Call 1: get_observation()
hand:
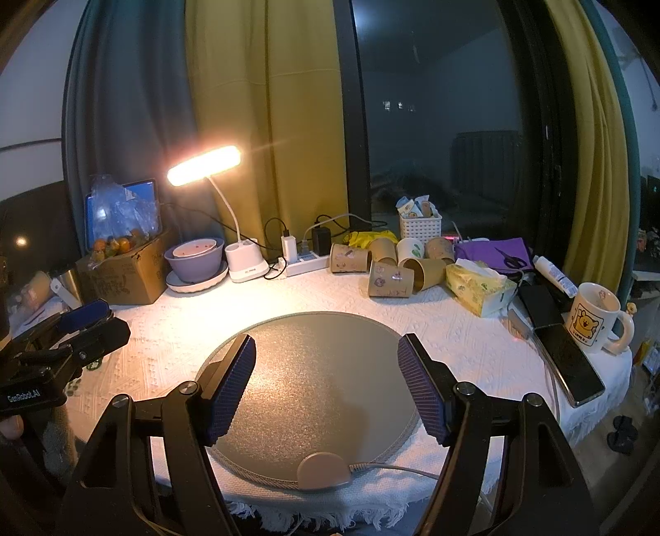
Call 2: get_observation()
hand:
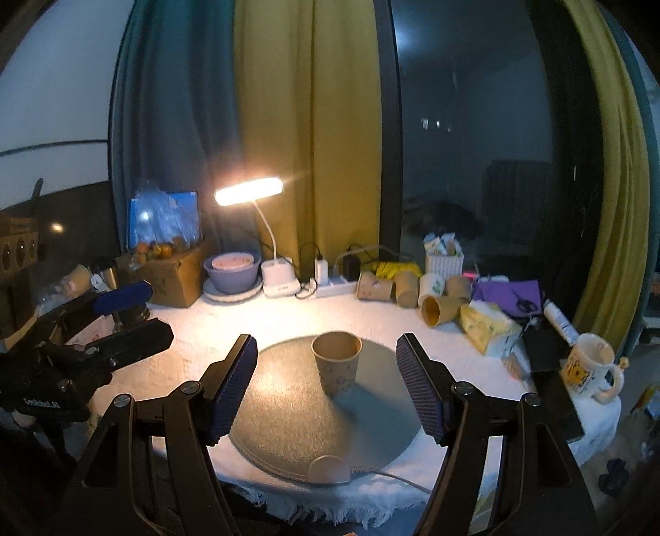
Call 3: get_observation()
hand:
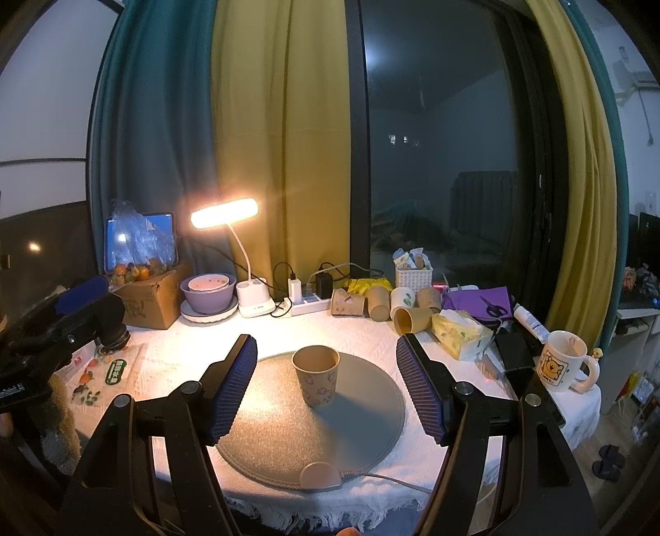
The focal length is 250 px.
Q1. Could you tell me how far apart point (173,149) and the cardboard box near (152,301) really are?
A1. ~447 mm.

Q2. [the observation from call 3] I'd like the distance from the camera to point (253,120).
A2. ~545 mm.

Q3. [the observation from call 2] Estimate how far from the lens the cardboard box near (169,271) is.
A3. ~541 mm.

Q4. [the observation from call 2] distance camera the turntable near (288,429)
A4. ~292 mm.

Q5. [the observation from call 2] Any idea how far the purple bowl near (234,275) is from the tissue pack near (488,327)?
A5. ~591 mm.

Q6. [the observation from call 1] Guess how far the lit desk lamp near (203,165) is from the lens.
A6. ~422 mm.

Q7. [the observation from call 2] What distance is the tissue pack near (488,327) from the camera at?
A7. ~396 mm.

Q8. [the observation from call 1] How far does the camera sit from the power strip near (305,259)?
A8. ~631 mm.

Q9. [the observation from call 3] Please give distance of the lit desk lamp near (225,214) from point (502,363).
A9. ~662 mm.

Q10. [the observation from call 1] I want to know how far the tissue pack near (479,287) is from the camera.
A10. ~375 mm.

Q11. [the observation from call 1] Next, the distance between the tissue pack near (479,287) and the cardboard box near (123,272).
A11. ~733 mm.

